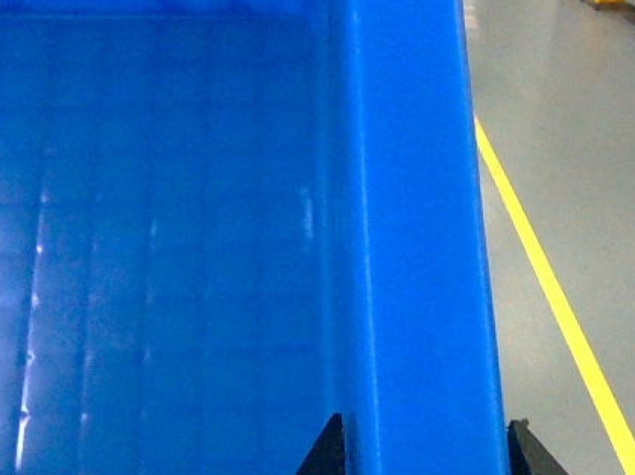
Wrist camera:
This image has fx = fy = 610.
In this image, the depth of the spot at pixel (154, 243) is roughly 23.9 centimeters.
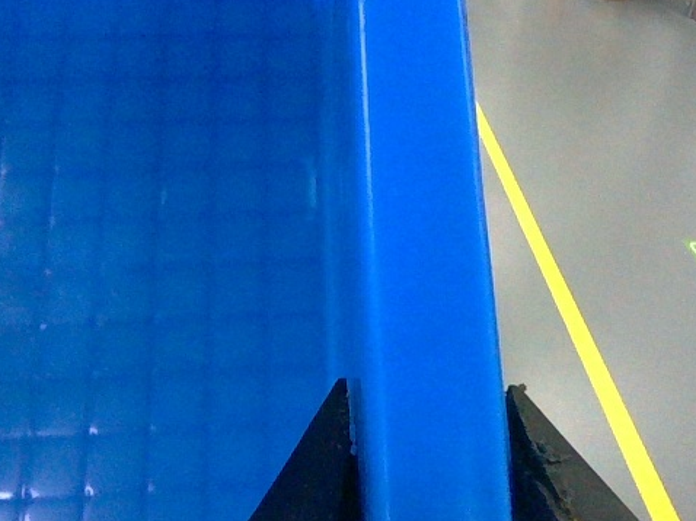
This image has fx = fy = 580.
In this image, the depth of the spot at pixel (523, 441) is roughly 7.9 centimeters.
